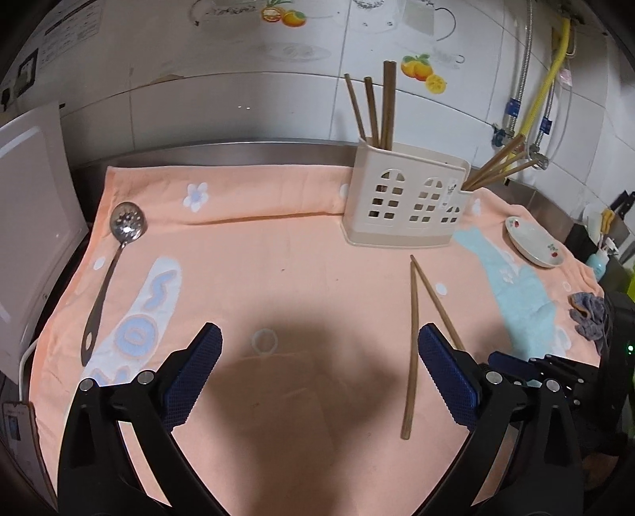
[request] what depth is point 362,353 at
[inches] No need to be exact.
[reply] 9 in
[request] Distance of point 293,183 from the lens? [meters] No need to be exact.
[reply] 0.35 m
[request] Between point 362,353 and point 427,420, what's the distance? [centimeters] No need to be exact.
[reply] 9 cm
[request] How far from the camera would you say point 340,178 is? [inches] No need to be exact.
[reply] 14 in
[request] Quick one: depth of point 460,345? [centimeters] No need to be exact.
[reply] 23 cm
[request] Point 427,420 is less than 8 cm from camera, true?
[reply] no
